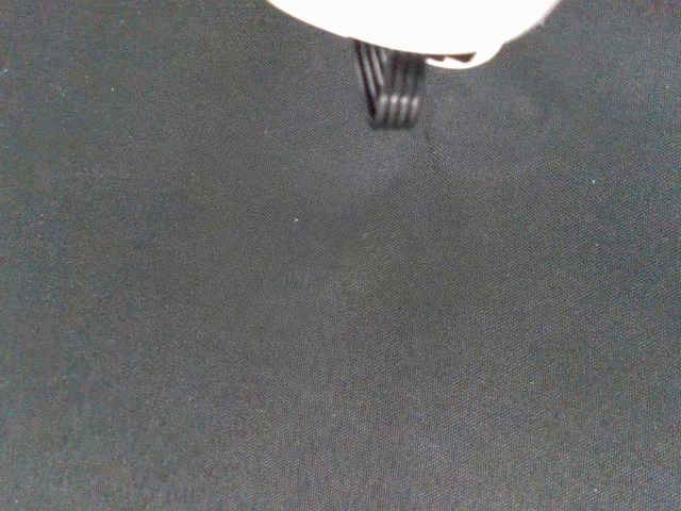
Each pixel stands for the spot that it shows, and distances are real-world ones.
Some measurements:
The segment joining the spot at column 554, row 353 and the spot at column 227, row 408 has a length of 10.1 cm.
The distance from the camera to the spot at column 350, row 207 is 20.6 cm.
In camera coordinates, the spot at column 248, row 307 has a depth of 20.6 cm.
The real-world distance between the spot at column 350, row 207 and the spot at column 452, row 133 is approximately 3.9 cm.
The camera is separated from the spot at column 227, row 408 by 20.3 cm.
